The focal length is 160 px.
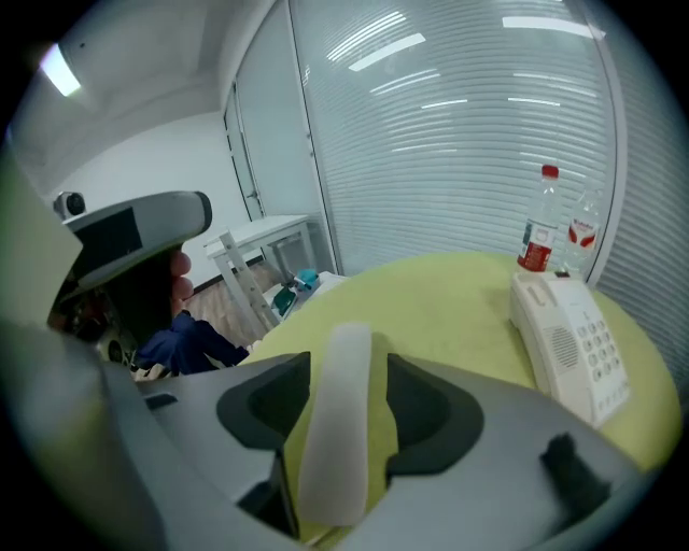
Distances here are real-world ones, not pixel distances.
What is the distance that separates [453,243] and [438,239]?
0.056 m

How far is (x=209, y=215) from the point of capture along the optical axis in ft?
0.251

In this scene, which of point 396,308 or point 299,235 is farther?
point 299,235

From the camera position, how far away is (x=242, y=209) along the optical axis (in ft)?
6.998

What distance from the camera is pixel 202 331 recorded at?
647mm

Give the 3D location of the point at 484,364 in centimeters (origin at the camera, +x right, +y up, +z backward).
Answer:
(17.0, -11.0, -14.6)

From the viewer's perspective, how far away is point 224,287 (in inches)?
78.38

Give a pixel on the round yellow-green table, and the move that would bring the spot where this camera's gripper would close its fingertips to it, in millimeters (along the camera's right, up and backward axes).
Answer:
(452, 302), offset (189, 4, -137)

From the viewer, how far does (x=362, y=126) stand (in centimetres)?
49.9

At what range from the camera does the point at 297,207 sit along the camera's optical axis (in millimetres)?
1059

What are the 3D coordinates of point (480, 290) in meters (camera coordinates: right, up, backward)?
(0.253, -0.030, -0.251)

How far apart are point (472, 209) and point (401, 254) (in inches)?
13.14

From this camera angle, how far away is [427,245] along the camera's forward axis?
571 millimetres

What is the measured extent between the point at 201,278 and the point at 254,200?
4.930ft

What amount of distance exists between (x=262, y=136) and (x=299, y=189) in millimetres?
666

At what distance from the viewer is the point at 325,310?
28.6cm

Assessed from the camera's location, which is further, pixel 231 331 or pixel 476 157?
pixel 231 331

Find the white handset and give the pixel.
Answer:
(337, 420)

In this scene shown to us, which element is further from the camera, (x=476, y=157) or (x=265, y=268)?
(x=265, y=268)
